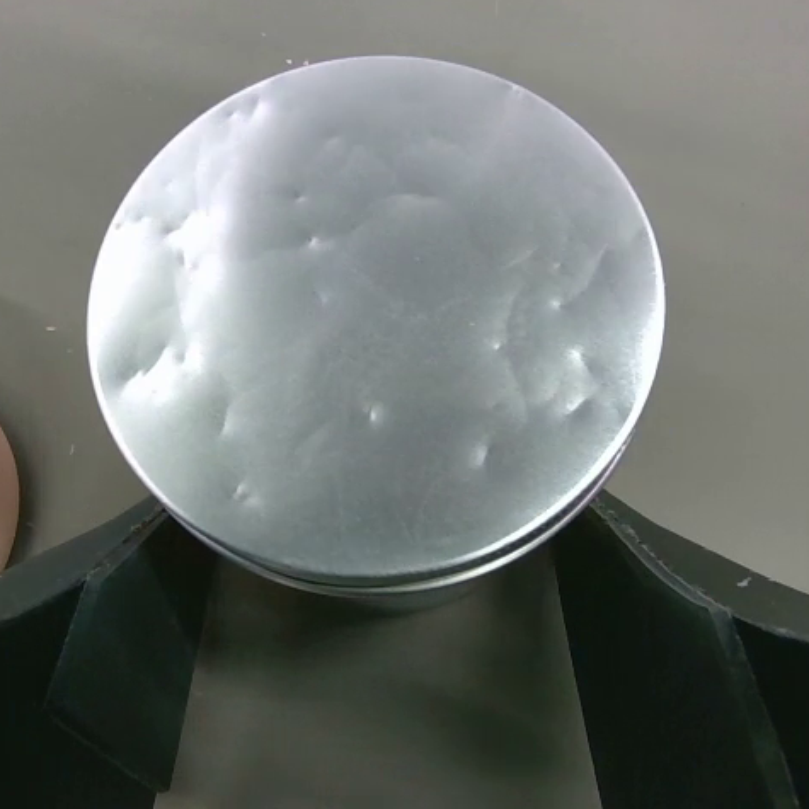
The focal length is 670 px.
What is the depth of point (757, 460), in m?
0.153
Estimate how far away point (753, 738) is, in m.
0.065
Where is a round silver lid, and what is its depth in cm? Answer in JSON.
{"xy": [378, 290], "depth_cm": 9.1}
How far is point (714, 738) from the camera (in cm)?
7.3
